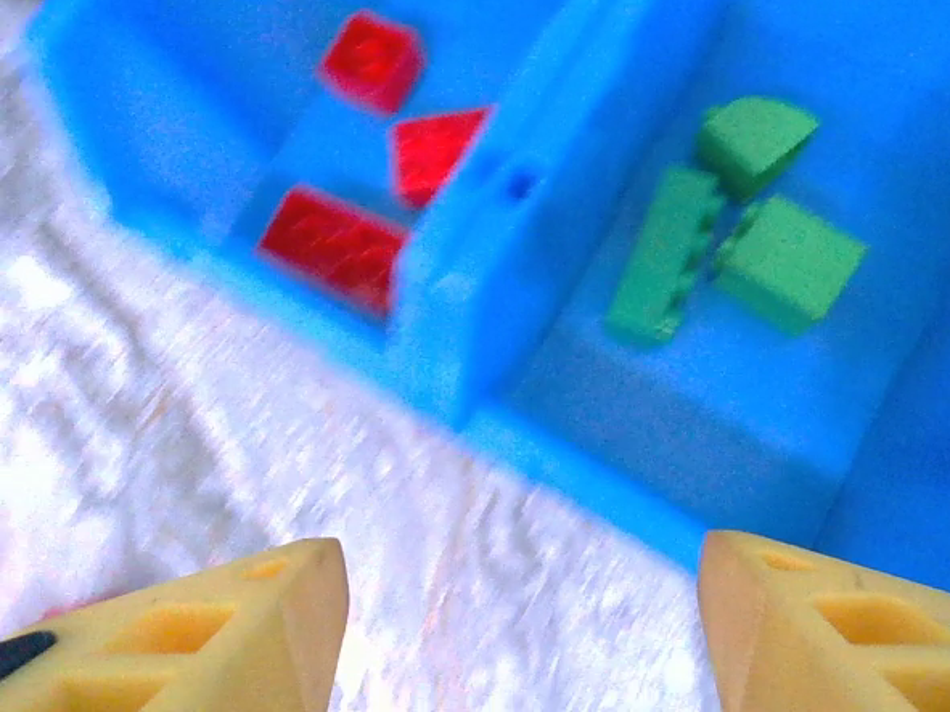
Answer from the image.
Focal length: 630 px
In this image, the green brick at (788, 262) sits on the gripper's right.
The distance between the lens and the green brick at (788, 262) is twenty-two centimetres.
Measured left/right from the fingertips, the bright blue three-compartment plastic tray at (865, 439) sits thirteen centimetres to the right.
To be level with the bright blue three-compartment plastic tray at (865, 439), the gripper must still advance twelve centimetres.
